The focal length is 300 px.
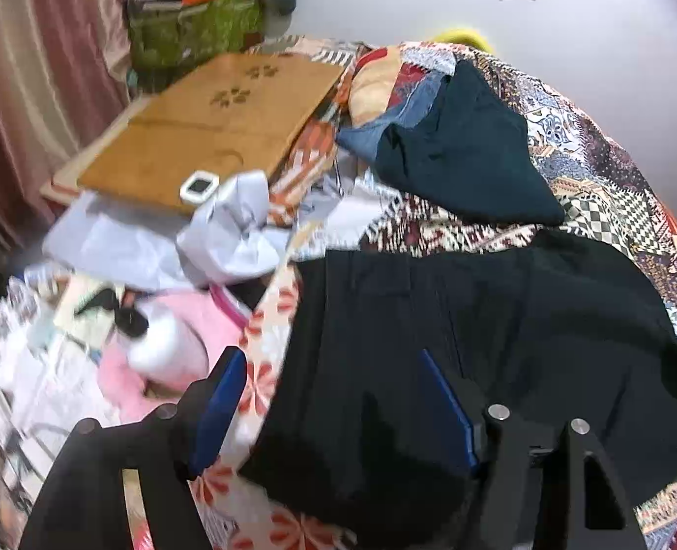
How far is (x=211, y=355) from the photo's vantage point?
0.940 feet

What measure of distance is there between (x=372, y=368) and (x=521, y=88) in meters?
0.729

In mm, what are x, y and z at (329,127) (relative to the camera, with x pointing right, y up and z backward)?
(-16, 275, -518)

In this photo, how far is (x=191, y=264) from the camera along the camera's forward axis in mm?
330

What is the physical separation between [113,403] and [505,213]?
51.4cm

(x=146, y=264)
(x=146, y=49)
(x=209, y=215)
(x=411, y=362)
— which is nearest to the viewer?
(x=411, y=362)

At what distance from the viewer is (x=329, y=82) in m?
0.506

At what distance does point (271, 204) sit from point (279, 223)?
2.9cm

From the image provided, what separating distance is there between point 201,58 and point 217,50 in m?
0.095

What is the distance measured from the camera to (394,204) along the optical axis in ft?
0.969

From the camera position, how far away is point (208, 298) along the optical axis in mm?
308

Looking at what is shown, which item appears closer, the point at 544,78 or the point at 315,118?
the point at 315,118

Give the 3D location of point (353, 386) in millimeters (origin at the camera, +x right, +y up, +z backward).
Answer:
(9, -63, -163)

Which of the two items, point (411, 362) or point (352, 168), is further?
point (352, 168)

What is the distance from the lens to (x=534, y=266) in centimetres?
20.2

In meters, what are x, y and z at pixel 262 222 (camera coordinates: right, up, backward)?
(-0.088, 0.061, -0.341)

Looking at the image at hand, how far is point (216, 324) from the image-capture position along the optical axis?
29.4 centimetres

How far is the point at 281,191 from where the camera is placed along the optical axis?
0.392 metres

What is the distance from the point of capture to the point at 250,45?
0.756 m

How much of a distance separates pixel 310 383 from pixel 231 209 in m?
0.202

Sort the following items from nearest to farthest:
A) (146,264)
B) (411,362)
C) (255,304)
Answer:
(411,362)
(255,304)
(146,264)

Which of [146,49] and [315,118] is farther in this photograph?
[146,49]

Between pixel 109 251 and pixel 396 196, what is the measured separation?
404 mm
